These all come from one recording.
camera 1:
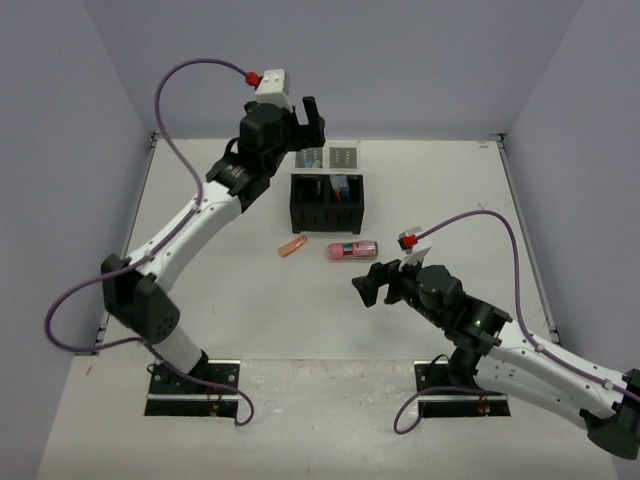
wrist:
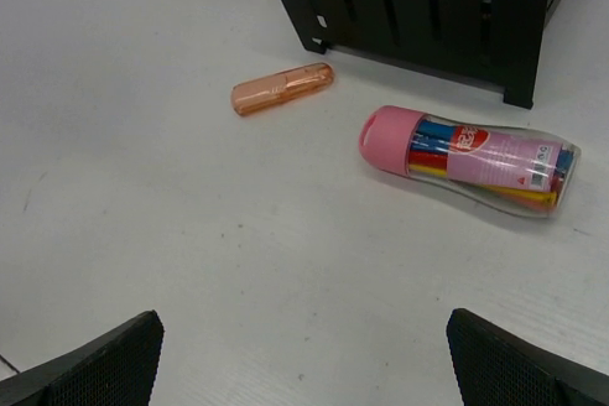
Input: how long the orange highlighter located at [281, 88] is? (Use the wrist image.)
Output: approx. 8.4cm
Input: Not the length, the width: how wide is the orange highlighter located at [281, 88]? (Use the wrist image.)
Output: approx. 2.4cm
